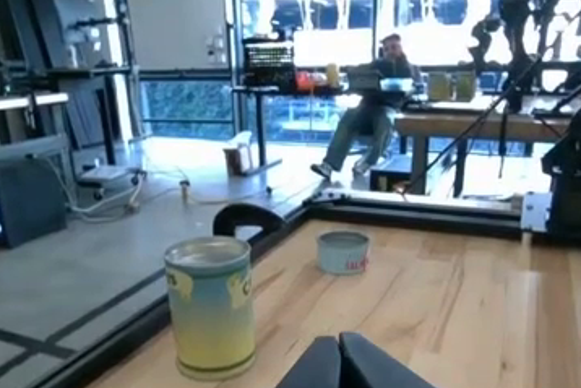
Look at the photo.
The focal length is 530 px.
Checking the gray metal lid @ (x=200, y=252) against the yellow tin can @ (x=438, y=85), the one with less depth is the gray metal lid.
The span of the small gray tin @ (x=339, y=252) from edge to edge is 5.7 cm.
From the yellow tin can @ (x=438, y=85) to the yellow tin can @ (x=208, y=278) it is 201.7 cm.
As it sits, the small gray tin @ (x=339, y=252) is 2.8 cm tall.
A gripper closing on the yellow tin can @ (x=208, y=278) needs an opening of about 6.2 cm.
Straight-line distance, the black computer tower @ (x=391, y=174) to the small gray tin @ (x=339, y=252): 222.6 cm.
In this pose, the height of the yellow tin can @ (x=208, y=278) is 9.8 cm.
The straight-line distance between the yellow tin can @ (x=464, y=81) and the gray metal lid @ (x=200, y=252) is 199.1 cm.
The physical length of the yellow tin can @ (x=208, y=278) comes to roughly 11.5 cm.
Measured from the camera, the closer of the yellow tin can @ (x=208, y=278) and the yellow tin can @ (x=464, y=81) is the yellow tin can @ (x=208, y=278).
